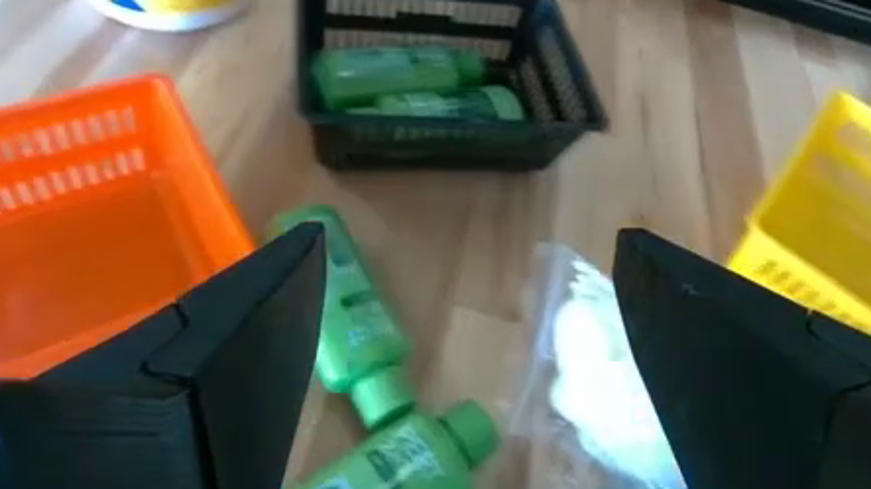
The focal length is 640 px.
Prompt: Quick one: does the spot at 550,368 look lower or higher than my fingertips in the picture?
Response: lower

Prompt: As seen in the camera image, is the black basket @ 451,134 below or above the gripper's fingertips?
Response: above

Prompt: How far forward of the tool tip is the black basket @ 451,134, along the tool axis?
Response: 211 mm

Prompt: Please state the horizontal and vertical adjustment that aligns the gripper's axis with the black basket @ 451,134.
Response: 7 mm right / 45 mm down

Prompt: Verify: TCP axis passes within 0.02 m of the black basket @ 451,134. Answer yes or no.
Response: no

